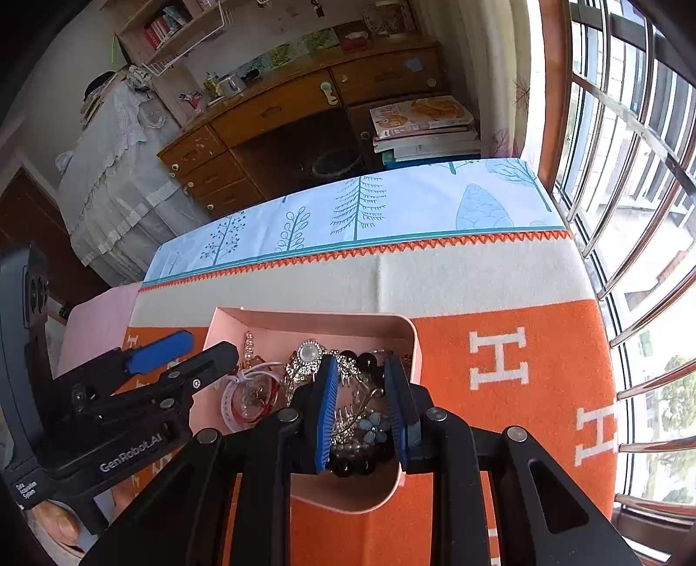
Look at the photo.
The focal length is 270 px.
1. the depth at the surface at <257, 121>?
about 75.3 cm
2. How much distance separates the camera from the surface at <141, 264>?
about 129.6 cm
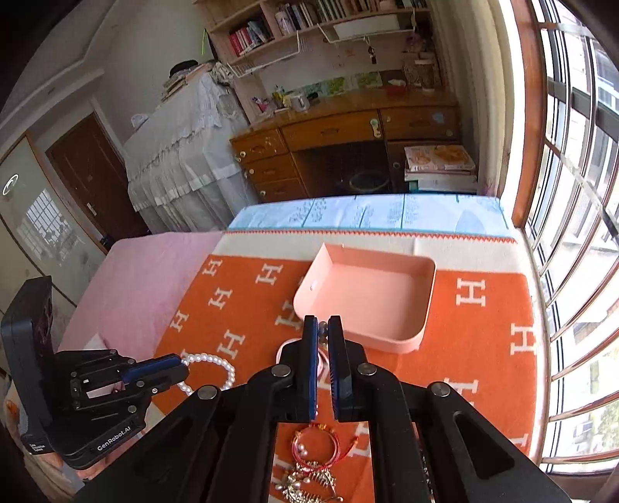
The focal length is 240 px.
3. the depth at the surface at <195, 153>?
about 119.5 cm
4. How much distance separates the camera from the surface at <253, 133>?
about 108.6 cm
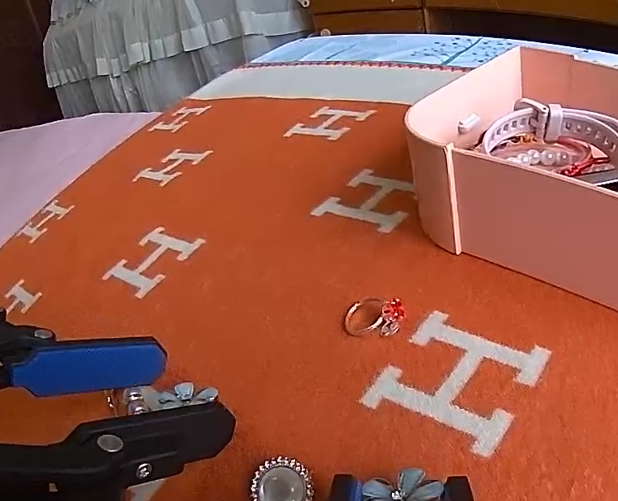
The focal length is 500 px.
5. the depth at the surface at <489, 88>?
about 23.5 cm
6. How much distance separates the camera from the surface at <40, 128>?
about 129.9 cm
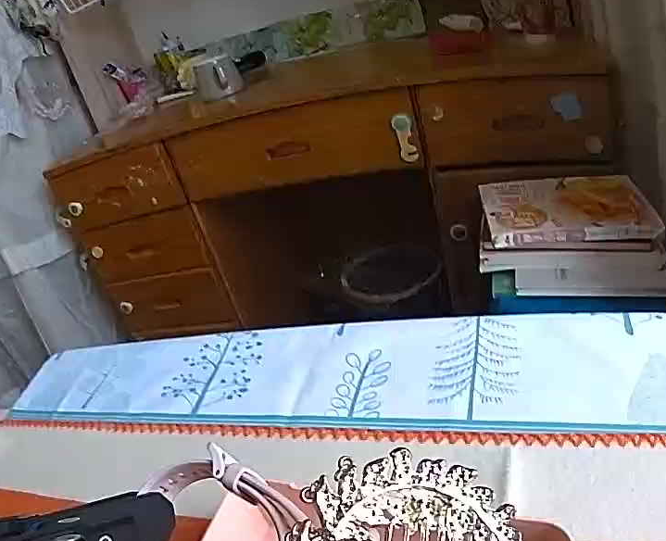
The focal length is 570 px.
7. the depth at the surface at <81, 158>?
about 116.3 cm
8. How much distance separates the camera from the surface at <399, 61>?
about 109.5 cm
